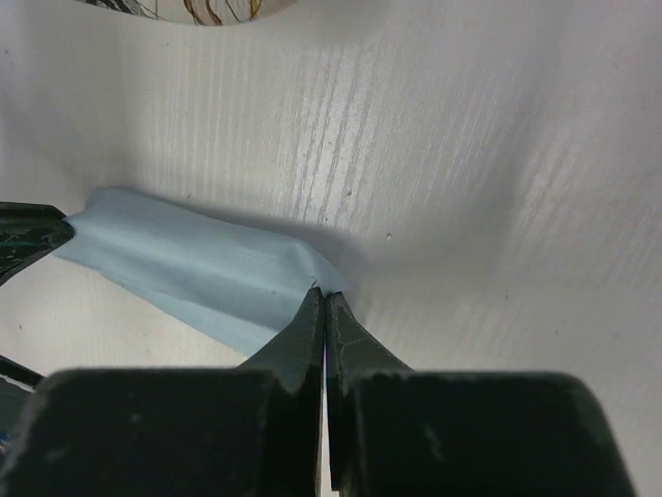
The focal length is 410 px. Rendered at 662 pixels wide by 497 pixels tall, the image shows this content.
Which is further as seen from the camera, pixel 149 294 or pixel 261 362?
pixel 149 294

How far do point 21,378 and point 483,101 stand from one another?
0.317m

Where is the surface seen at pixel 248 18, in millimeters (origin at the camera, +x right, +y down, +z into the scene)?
(-19, -53, 92)

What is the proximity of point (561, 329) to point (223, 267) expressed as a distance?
0.128 m

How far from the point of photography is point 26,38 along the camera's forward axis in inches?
6.70

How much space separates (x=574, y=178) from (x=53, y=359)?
0.289 m

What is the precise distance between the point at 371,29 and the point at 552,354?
0.126m

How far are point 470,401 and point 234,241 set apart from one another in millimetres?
140

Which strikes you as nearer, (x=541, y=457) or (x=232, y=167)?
(x=541, y=457)

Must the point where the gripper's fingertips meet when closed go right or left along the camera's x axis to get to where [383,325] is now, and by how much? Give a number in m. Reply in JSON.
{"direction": "right", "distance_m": 0.023}

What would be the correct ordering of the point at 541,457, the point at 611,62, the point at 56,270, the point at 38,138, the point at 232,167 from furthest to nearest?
the point at 56,270 > the point at 38,138 > the point at 232,167 > the point at 611,62 > the point at 541,457

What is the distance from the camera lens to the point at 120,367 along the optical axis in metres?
0.231

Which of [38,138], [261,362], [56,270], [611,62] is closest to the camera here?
[261,362]

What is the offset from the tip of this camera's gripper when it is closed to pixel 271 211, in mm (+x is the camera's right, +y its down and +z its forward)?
(-22, -32, 11)

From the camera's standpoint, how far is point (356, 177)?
0.472 feet

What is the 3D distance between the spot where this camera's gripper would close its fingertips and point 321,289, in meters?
0.003

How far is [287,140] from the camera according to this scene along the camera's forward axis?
0.148 m

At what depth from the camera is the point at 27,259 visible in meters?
0.162

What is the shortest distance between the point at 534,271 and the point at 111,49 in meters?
0.180

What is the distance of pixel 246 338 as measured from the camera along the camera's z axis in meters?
0.180

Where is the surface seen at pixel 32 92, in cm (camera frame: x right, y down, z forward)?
(-13.4, -7.0, 17.9)

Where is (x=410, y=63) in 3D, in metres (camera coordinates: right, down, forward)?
(0.025, -0.058, 0.126)

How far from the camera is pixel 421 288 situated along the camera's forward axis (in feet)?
0.493

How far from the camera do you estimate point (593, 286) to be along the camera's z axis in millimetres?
130

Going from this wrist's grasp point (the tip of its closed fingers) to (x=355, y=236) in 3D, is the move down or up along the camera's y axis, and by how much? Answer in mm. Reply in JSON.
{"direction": "up", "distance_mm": 22}

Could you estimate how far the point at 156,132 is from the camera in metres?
0.165

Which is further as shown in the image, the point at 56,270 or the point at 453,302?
the point at 56,270
